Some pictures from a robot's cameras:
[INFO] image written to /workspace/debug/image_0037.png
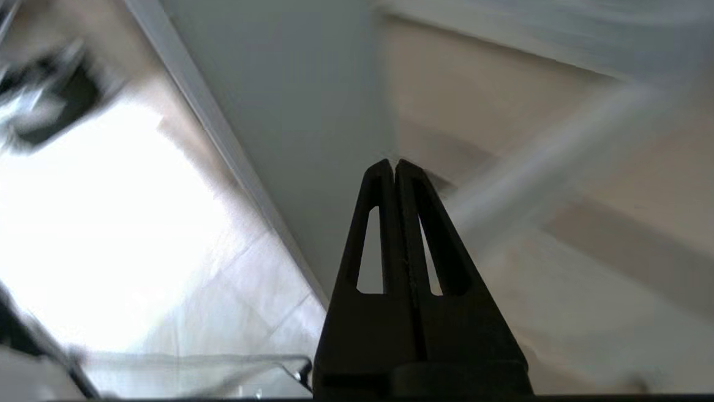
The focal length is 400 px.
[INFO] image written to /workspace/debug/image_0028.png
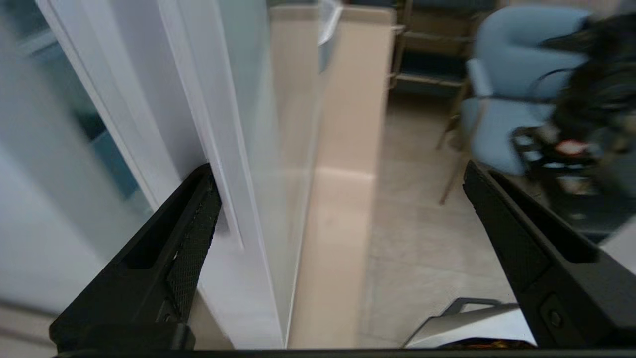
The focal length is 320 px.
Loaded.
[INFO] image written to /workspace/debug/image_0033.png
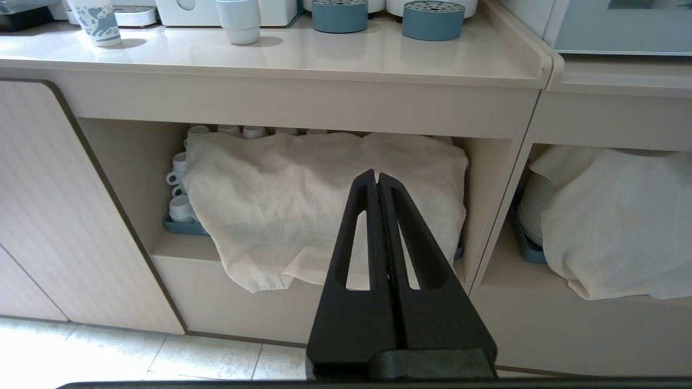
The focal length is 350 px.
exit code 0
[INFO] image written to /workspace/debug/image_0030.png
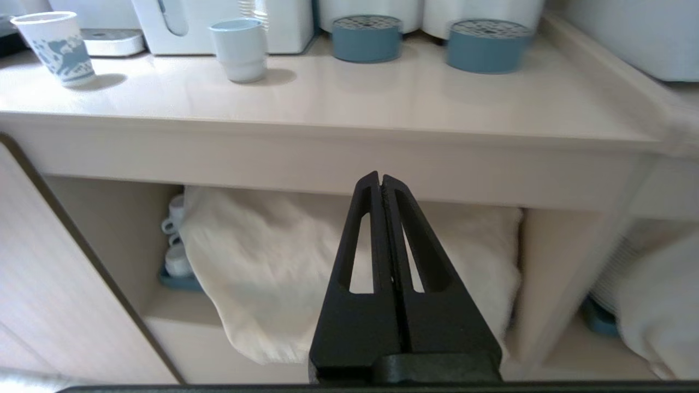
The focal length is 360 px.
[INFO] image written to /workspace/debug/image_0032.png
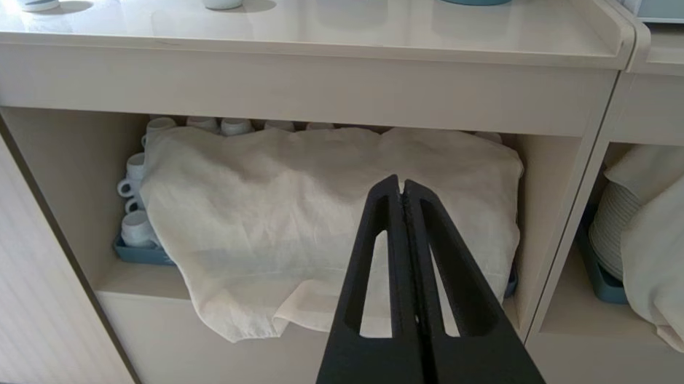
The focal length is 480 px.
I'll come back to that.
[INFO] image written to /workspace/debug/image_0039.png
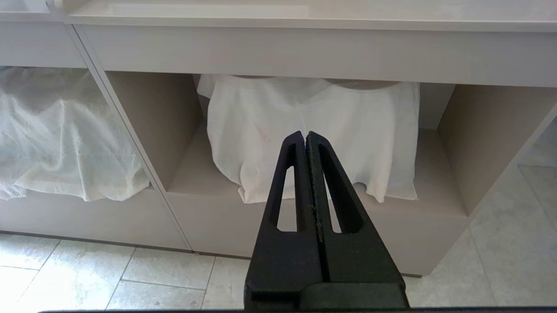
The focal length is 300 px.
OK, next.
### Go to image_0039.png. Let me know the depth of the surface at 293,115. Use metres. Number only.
0.721

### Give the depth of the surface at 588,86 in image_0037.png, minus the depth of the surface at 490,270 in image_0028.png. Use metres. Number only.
-0.954

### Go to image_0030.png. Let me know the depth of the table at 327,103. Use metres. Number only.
0.472

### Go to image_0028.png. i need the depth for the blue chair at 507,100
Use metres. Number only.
1.589

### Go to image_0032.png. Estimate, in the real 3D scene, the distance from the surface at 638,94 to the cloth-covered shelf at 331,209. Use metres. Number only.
0.502

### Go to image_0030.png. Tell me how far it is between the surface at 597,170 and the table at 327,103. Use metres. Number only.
0.335

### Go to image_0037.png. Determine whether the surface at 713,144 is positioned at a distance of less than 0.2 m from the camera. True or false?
false

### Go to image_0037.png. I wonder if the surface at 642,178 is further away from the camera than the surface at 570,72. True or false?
false

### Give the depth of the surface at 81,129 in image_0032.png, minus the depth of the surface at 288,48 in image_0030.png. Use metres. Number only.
0.264

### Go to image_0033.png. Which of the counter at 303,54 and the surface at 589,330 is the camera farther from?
surface at 589,330

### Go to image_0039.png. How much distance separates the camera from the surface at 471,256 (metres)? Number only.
1.125

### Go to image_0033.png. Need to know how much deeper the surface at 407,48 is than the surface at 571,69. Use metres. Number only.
0.089

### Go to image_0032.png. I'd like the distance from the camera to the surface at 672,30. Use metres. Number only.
0.603

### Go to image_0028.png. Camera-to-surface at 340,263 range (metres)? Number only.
0.351

